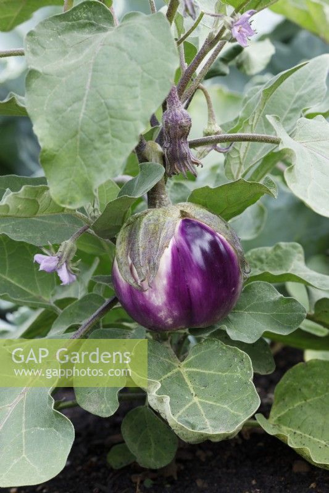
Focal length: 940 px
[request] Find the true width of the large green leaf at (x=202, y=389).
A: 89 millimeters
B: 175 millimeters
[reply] A
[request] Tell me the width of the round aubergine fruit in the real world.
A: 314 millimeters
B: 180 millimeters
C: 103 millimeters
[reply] C
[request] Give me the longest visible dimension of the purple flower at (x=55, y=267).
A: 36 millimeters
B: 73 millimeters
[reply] A
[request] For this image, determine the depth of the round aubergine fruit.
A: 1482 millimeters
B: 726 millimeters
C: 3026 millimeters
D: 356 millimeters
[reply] B
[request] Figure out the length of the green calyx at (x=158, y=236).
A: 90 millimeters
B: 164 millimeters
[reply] A
